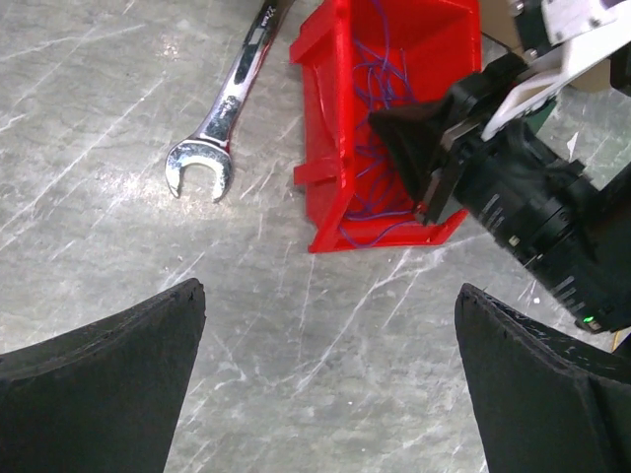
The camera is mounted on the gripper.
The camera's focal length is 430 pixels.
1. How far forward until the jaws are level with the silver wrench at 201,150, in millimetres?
~166 mm.
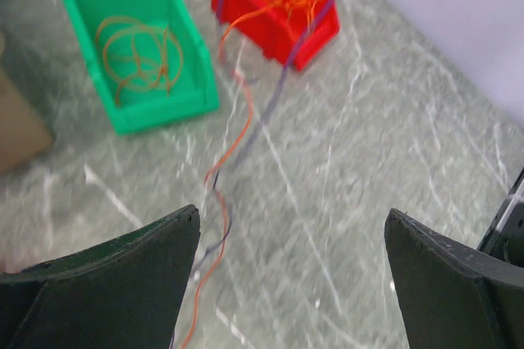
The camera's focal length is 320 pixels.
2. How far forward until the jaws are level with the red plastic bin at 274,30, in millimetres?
~349 mm.
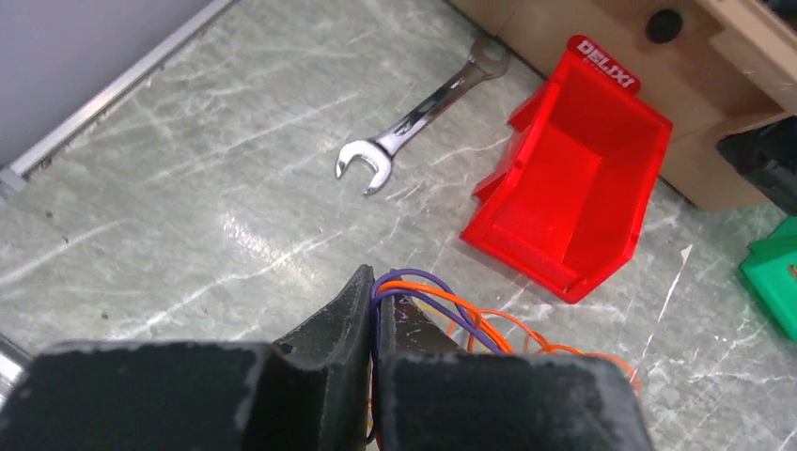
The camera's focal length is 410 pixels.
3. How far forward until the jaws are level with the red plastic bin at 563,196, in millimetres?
~201 mm.
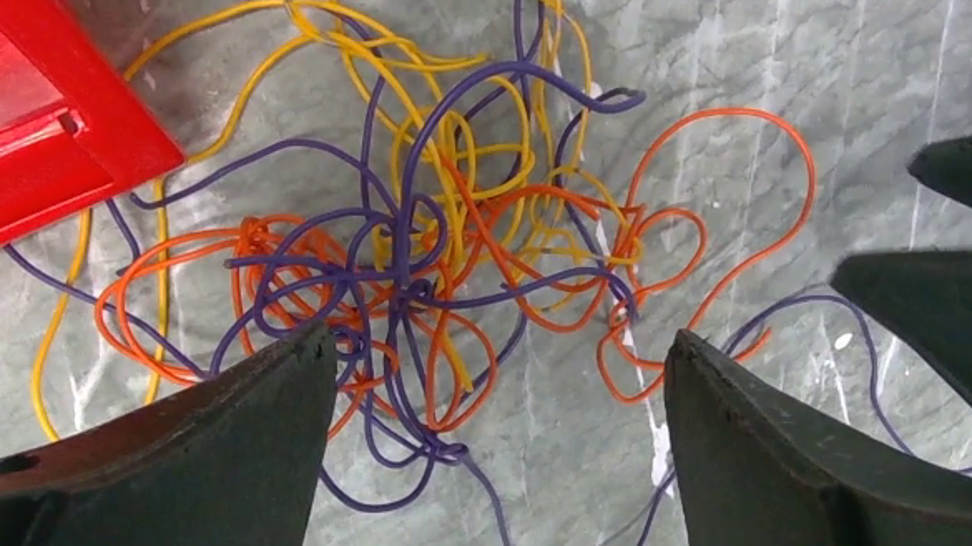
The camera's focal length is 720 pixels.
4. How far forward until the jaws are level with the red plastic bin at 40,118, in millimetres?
~32 mm.
